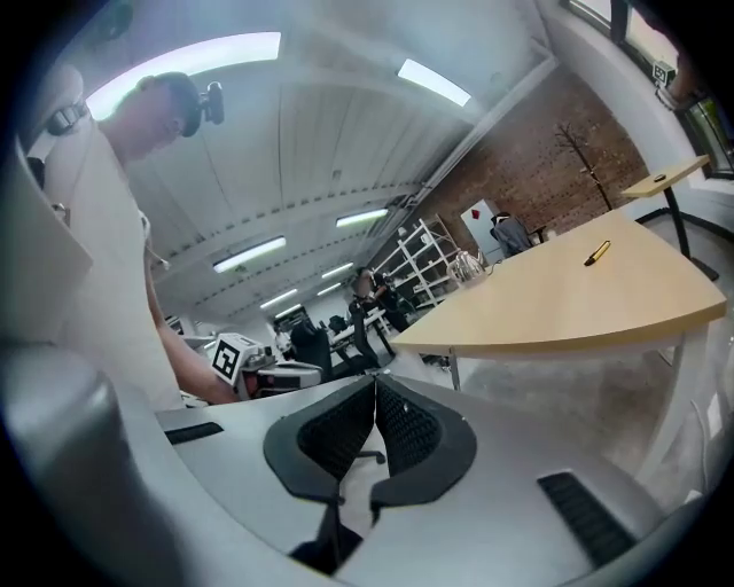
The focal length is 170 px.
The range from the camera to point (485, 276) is 883 millimeters.
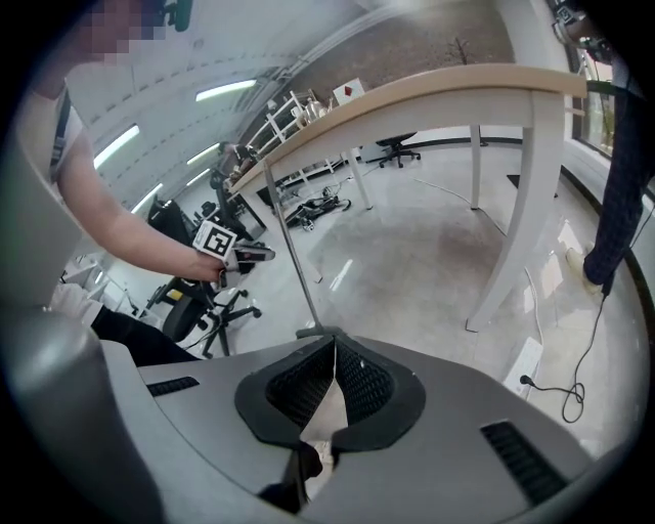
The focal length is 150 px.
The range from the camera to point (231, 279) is 331 millimeters.
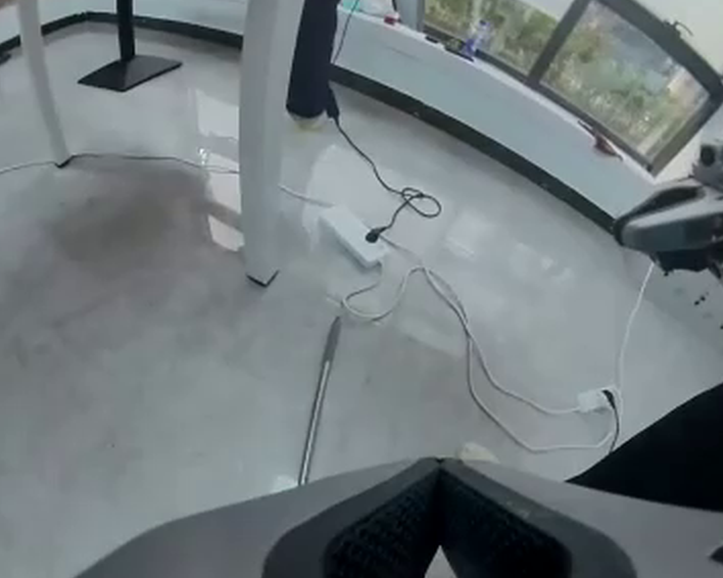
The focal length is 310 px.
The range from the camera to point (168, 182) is 841 millimeters.
